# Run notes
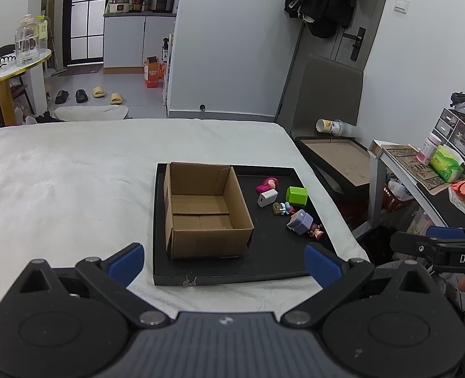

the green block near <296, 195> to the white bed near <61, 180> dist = 59.2 cm.
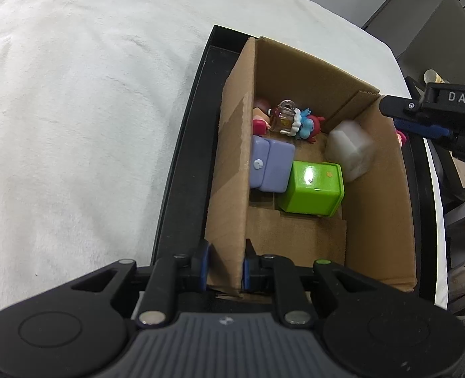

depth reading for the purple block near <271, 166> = 18.2 cm.
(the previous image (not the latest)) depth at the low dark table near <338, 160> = 89.0 cm.
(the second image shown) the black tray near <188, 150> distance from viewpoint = 21.3 cm.
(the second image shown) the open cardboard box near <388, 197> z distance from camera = 17.6 cm.
